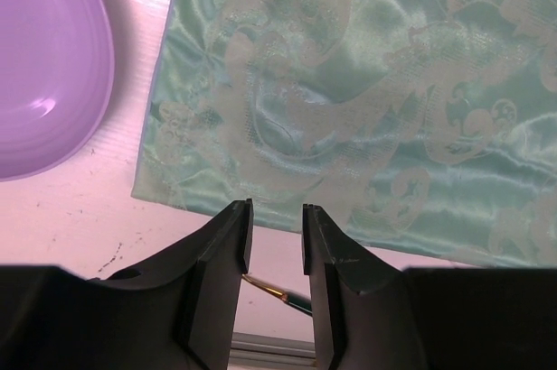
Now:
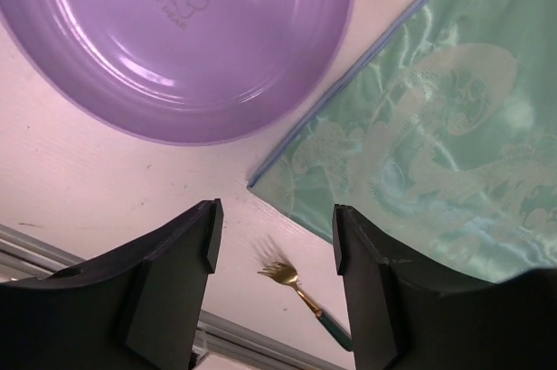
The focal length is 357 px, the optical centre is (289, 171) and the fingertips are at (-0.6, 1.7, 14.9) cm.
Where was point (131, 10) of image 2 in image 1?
out of view
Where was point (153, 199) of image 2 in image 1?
[60, 233]
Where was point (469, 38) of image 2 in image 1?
out of view
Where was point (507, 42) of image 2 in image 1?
out of view
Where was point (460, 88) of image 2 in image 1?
[287, 15]
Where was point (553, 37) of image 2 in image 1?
out of view
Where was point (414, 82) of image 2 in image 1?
[231, 30]
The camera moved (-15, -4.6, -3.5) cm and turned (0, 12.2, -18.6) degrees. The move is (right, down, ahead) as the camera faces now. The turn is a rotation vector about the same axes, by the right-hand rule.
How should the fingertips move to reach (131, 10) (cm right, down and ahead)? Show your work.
Match in image 1: out of view, so can't triangulate
Depth by eye ~ 21.3 cm
Right of the camera ~ -9.6 cm
Down from the camera ~ -9.8 cm
From the fingertips = (right, down, depth) - fingertips = (-9.6, -9.8, 21.3) - (-0.6, 1.7, 14.9) = (-9.0, -11.5, 6.4) cm
Between the fingers? no
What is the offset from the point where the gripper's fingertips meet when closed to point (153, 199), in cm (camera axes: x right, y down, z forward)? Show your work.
Match in image 1: (60, 233)
Lens distortion: small
With the camera's turn undone = (60, 233) rotated by (0, -12.2, 18.6) degrees = (-76, 140)
Shift in x = -76 - 153 = -229 px
Pixels from centre = -76 - 289 = -365 px
Depth = (focal length * move right - pixels from centre * move ahead) / shift = (357 * (-15) - (-365) * (-3.5)) / (-229) = (-5355 - 1277.5) / (-229) = -6632.5 / (-229) = 29.0 cm
Right of the camera = (x - centre x) * depth / focal length = (153 - 289) * 29.0 / 357 = -11.0 cm
Down from the camera = (y - centre y) * depth / focal length = (199 - 171) * 29.0 / 357 = 2.3 cm
From the fingertips = (right, down, depth) - fingertips = (-11.0, 2.3, 29.0) - (-0.6, 1.7, 14.9) = (-10.4, 0.6, 14.1) cm
Between the fingers? no
